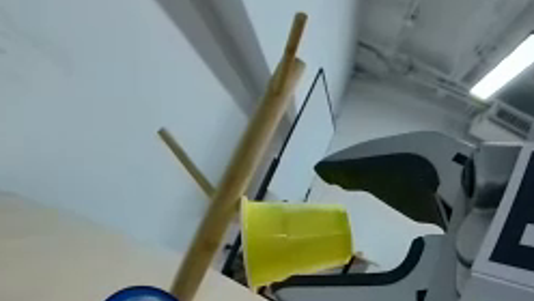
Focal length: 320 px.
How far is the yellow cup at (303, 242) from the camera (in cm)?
22.8
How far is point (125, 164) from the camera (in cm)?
100.8
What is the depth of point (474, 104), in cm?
379.0
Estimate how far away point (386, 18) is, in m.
3.036
